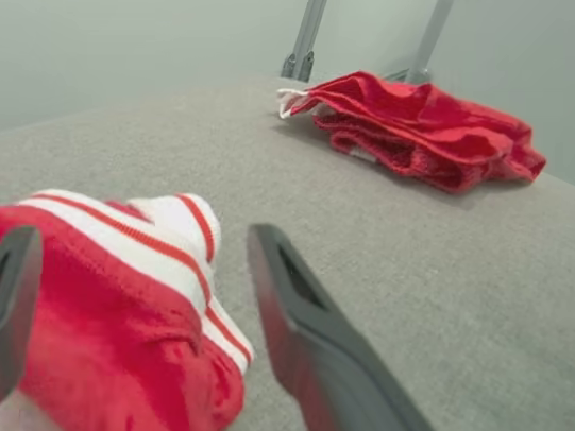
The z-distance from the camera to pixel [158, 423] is 12.3 centimetres.
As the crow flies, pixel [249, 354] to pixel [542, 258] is 23.2 centimetres.
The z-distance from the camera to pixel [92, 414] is 11.5 centimetres.
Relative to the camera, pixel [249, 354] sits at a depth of 20.9 centimetres.
